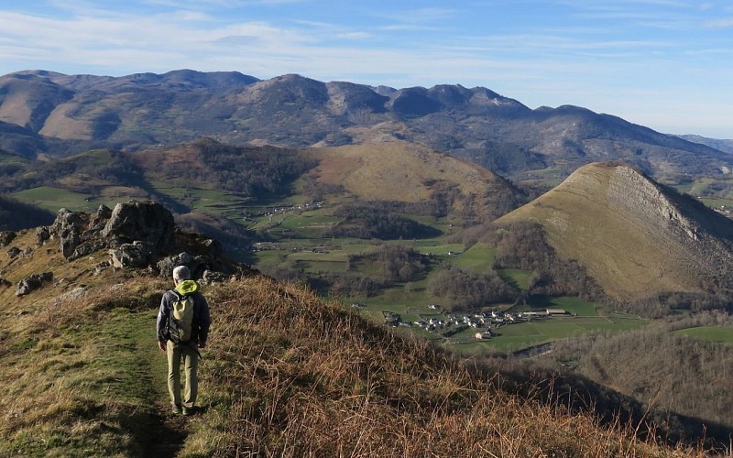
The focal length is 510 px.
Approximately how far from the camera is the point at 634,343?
72062 mm

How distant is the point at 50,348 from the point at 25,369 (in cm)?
191

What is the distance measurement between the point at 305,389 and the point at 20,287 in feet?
67.4

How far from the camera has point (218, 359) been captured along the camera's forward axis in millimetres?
12641

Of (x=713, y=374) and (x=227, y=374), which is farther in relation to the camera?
(x=713, y=374)

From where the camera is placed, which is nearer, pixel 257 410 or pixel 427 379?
pixel 257 410

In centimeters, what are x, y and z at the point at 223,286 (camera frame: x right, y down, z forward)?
(-551, 220, 1966)

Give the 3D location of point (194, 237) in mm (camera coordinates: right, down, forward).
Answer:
(-10919, 553, 32500)

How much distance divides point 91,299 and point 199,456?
43.6 ft

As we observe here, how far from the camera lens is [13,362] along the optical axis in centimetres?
1409

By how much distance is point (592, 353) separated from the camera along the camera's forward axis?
70875 mm

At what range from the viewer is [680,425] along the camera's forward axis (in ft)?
128

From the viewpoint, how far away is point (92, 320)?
17.4 metres

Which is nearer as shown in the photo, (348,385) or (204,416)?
(204,416)

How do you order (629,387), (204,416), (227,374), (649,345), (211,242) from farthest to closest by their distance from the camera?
(649,345) > (629,387) > (211,242) > (227,374) > (204,416)

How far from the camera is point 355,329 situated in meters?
16.5

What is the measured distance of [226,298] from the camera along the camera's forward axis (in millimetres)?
18078

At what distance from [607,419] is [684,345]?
40.1 meters

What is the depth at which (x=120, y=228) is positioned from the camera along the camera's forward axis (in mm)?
28375

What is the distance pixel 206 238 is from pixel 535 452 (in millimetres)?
27446

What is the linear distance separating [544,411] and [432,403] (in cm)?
250

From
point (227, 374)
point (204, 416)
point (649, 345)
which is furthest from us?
point (649, 345)

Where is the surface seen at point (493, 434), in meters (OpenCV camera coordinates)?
(2.22, 3.60, 8.96)
